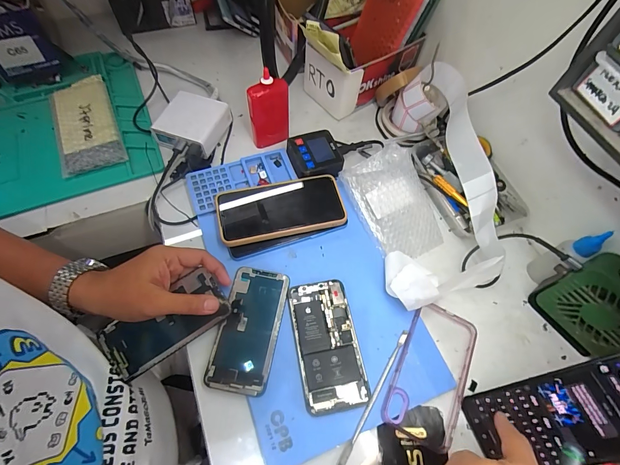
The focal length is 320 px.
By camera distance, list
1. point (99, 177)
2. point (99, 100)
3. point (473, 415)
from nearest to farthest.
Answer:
point (473, 415)
point (99, 177)
point (99, 100)

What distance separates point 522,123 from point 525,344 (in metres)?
0.288

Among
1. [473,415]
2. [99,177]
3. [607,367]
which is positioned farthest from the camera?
[99,177]

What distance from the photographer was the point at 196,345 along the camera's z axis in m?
0.368

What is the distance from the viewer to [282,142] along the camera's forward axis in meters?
0.524

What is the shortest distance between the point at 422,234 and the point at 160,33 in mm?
659

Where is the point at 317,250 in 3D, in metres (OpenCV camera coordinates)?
(0.010, 0.024, 0.432)

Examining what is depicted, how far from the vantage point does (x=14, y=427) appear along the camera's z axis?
0.245m

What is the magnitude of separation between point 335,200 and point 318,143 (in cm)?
9.8

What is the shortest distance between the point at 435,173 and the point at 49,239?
559 millimetres

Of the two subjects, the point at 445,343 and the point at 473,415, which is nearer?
the point at 473,415

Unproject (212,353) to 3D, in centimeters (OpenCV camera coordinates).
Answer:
(-11.0, 13.5, 36.3)

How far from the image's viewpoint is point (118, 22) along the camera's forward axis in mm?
644

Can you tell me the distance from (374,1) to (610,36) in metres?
0.381

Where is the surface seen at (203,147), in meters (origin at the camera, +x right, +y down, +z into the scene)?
(-0.156, -0.126, 0.477)

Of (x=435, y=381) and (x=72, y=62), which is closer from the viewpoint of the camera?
(x=435, y=381)

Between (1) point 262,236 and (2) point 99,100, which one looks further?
(2) point 99,100

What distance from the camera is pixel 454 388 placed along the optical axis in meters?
0.367

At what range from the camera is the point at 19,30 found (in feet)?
1.646

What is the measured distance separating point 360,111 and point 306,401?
1.511ft

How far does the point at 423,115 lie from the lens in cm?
49.5

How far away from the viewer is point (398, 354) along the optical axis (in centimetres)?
37.5

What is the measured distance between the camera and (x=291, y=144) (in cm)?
47.7
